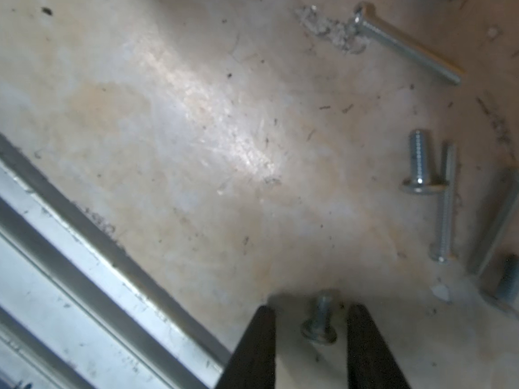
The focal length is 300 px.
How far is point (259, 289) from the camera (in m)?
0.095
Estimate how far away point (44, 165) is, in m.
0.091
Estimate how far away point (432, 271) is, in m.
0.092
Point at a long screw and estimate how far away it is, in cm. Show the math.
Position in the image: (439, 254)
Edge pixels: (440, 262), (454, 143)
Apparent size = √((454 - 440)² + (262 - 143)²) = 120 px
Real size ≈ 3.3 cm
Distance = focal length × real size / apparent size = 300 × 3.3 / 120 = 8.2 cm
